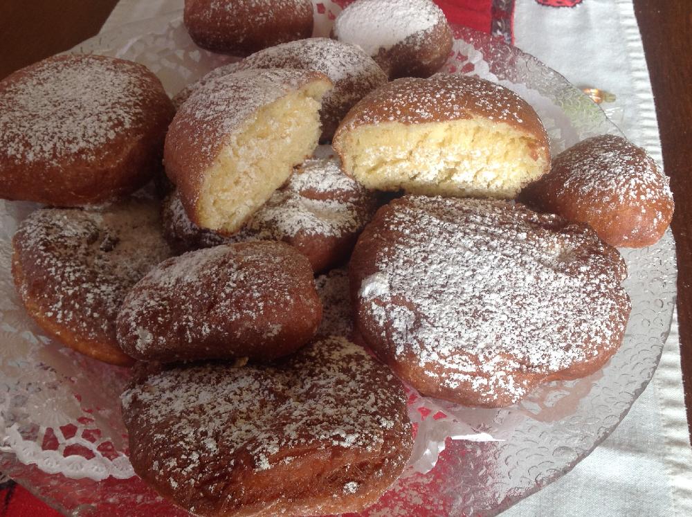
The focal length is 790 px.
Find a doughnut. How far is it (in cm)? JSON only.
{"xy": [484, 297], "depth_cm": 25.2}
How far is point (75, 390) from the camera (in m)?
0.258
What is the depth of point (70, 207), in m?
0.282
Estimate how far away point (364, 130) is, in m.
0.271
